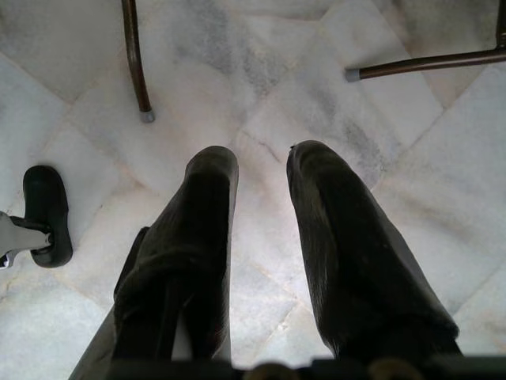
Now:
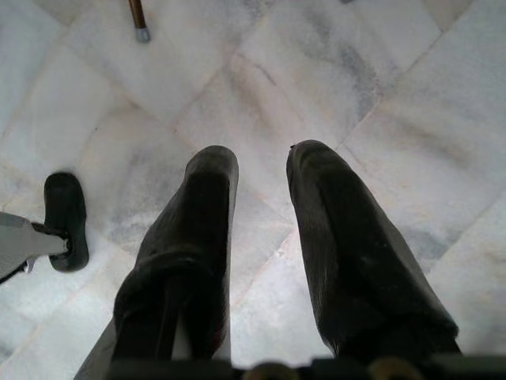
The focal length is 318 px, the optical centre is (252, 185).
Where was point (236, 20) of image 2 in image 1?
[241, 98]
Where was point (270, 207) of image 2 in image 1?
[274, 282]
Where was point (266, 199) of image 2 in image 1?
[270, 276]
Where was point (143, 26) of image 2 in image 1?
[148, 109]
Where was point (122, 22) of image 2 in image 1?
[127, 100]
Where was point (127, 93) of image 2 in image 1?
[132, 172]
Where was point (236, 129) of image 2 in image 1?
[241, 207]
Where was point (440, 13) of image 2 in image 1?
[443, 90]
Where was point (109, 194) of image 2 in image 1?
[113, 272]
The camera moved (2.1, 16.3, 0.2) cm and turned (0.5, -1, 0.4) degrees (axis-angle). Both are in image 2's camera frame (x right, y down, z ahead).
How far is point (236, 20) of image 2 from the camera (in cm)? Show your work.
Same point in image 1: (241, 98)
Lens distortion: small
Without the rotation = (241, 98) rotated by (-0.5, 1, -0.4) degrees = (246, 101)
Disparity in y = 101 − 20 = 81 px
Pixels from centre = 101 − 185 = -84 px
Depth = (focal length × move down − pixels from centre × move ahead) ÷ disparity = (318 × 16.3 − (-84) × 0.2) ÷ 81 = (5183.4 − (-16.8)) ÷ 81 = 5200.2 ÷ 81 = 64.2 cm
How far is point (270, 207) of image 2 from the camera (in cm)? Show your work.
Same point in image 1: (274, 282)
Lens distortion: small
Without the rotation = (274, 282) rotated by (-0.5, 1, -0.4) degrees = (280, 285)
Disparity in y = 285 − 207 = 78 px
Pixels from centre = 285 − 185 = 100 px
Depth = (focal length × move down − pixels from centre × move ahead) ÷ disparity = (318 × 16.3 − 100 × 0.2) ÷ 78 = (5183.4 − 20) ÷ 78 = 5163.4 ÷ 78 = 66.2 cm
